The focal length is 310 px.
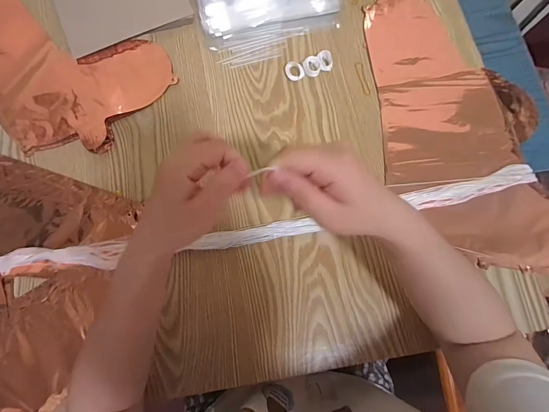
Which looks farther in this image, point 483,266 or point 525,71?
point 525,71

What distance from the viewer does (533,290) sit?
1.385 ft

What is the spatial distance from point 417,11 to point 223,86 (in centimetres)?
31.5

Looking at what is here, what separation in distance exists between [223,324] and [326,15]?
1.551 ft

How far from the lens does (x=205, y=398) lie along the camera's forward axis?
1.599 ft

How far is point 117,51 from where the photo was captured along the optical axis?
449 millimetres

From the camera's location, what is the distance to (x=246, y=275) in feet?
1.29

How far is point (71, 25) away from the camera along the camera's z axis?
441 millimetres

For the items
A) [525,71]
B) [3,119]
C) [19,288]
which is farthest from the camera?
[525,71]

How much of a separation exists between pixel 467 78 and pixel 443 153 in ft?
0.36

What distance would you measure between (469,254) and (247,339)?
0.987ft

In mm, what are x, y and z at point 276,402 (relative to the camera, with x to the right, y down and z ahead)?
(1, 246, 387)

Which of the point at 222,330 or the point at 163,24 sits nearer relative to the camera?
the point at 222,330

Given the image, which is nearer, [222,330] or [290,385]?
[222,330]

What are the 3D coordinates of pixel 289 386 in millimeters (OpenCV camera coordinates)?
(19, 254, 438)

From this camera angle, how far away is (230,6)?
1.544 feet

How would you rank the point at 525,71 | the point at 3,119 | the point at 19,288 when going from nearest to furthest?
the point at 19,288, the point at 3,119, the point at 525,71

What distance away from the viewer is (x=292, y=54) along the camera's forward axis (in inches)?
18.44

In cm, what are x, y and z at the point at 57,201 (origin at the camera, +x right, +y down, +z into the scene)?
(-29.6, -0.6, 38.9)

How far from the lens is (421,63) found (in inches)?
18.47

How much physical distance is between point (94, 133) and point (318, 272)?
35.3 cm

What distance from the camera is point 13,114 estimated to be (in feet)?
1.34

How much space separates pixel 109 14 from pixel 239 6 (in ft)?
0.67
